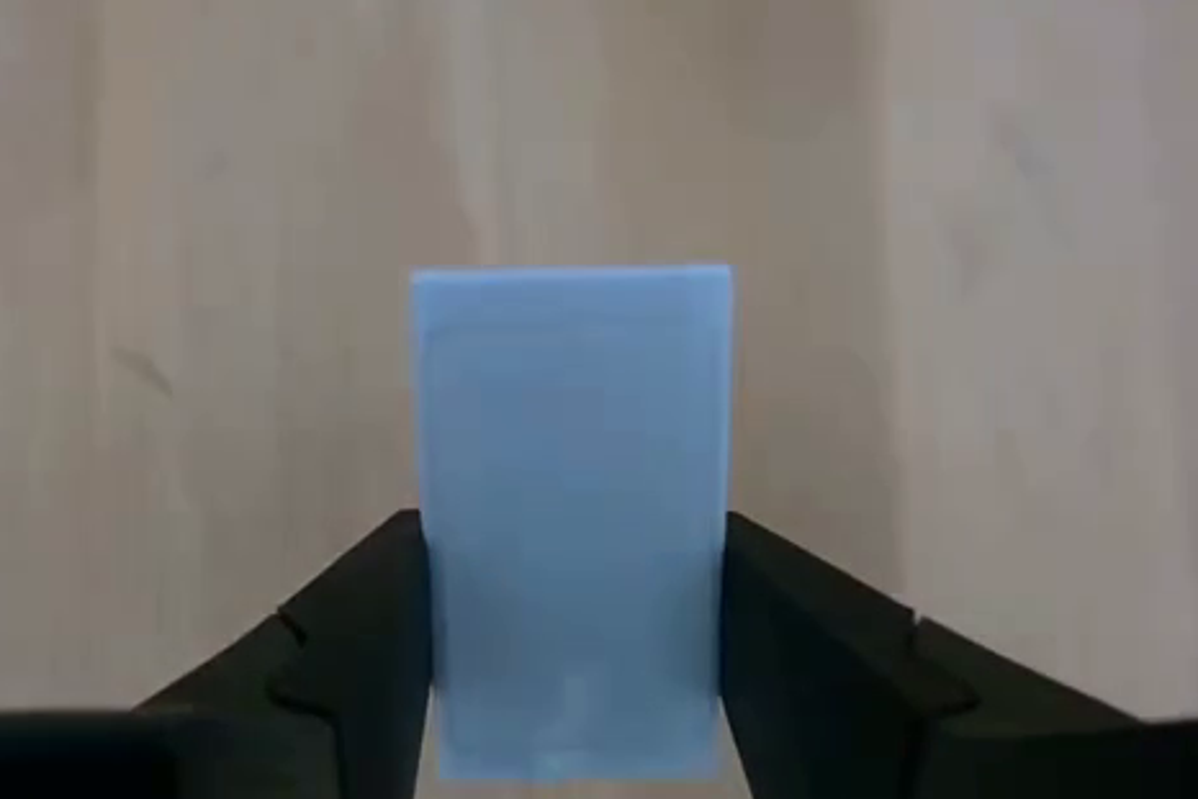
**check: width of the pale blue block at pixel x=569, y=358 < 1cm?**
No

